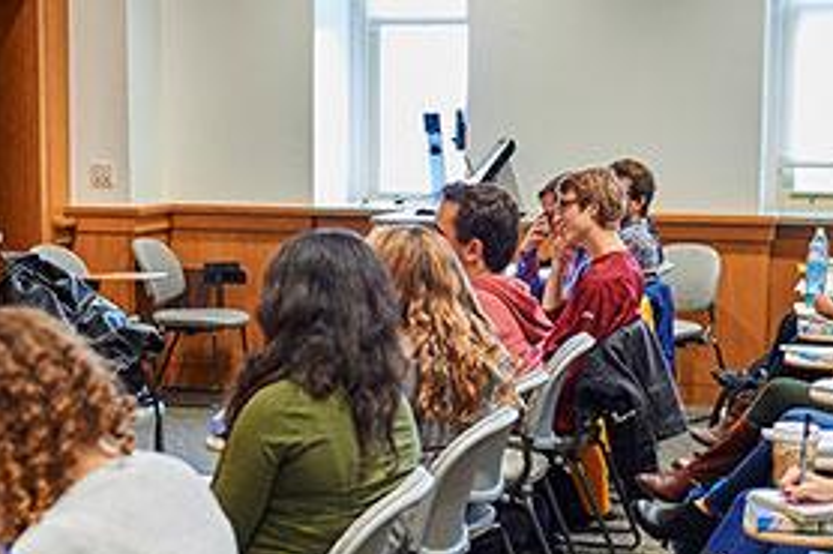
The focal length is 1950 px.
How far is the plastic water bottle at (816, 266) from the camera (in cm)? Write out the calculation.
Edges: (822, 226), (811, 306)
Actual size ≈ 32.5 cm
Size in the image = sqrt((822 - 811)^2 + (306 - 226)^2) = 81 px
Depth = focal length * actual size / size in the image = 1950 * 32.5 / 81 = 782.4 cm
